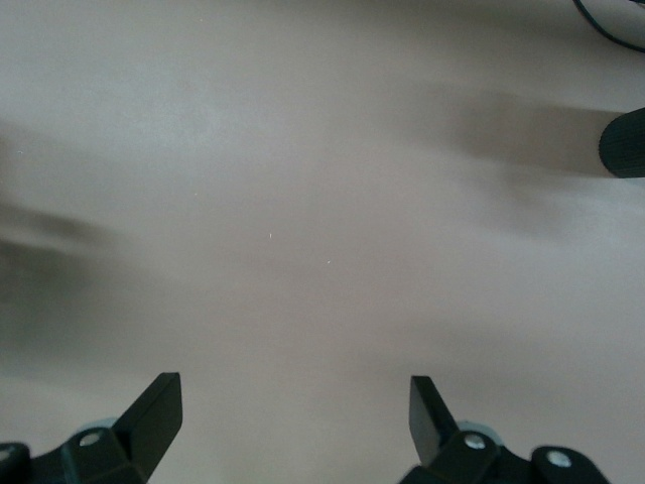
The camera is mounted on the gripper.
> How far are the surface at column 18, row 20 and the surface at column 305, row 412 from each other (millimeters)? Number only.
739
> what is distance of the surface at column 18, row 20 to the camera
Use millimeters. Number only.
574
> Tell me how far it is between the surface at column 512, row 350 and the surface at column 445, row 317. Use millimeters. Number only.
119
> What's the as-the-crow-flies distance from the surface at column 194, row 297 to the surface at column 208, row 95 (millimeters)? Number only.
311
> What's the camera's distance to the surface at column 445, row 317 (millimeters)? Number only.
607
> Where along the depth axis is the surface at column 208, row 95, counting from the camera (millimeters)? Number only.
579
